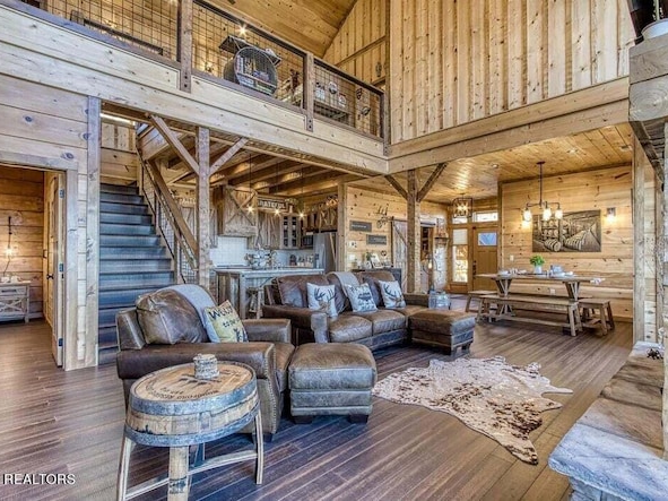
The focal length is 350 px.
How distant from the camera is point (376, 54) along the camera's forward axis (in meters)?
8.15

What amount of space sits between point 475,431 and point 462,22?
6.16 metres

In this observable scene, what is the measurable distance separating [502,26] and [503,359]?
4.89 m

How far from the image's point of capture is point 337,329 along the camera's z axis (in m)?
3.96

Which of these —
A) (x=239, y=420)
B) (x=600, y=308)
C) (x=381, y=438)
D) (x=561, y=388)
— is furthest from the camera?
(x=600, y=308)

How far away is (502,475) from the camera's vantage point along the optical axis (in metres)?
2.02

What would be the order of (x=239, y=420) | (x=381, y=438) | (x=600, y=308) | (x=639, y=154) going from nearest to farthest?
(x=239, y=420) → (x=381, y=438) → (x=639, y=154) → (x=600, y=308)

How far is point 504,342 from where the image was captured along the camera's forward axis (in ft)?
16.8

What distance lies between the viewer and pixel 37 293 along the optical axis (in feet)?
21.3

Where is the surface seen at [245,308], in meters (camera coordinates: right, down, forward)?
(-1.51, 0.99, 5.97)

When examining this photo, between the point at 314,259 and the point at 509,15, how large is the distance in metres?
6.39

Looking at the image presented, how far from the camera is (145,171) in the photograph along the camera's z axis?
21.8 feet

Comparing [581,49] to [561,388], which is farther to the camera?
[581,49]

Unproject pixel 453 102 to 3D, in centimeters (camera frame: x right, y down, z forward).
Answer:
(203, -251, 596)

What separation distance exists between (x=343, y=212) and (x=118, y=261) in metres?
4.89

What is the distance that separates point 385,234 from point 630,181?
5.15m

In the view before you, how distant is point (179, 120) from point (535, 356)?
17.4ft

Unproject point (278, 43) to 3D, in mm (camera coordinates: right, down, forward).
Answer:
(-822, -3063, 5167)

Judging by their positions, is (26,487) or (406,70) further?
(406,70)

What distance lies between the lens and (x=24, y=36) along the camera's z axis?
3366 millimetres

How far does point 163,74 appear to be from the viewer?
164 inches

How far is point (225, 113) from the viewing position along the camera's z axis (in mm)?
4722

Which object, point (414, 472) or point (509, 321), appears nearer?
point (414, 472)
